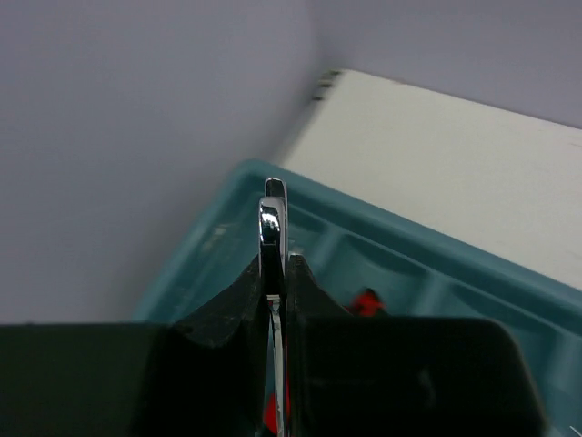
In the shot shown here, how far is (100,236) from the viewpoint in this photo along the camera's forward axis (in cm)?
36.1

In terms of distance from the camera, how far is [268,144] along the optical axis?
0.541m

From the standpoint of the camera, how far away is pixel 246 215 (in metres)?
0.446

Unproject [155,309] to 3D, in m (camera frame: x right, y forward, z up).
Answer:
(-0.147, 0.377, -0.091)

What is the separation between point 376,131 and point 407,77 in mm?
92

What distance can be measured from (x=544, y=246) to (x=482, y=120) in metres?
0.192

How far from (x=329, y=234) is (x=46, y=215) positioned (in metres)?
0.278

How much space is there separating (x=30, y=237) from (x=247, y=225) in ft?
0.734

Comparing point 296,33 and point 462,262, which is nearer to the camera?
point 462,262

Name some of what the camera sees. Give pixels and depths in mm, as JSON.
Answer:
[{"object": "silver wrench", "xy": [270, 226], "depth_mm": 115}]

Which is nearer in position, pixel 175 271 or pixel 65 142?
pixel 65 142

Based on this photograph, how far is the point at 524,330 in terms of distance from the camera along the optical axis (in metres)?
0.336

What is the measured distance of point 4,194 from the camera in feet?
0.896

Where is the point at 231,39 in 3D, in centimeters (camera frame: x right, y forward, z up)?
(-7.0, 39.7, 20.7)

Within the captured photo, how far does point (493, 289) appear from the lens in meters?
0.327

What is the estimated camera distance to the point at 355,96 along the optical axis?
563 millimetres

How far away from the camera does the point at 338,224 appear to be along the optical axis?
404 millimetres
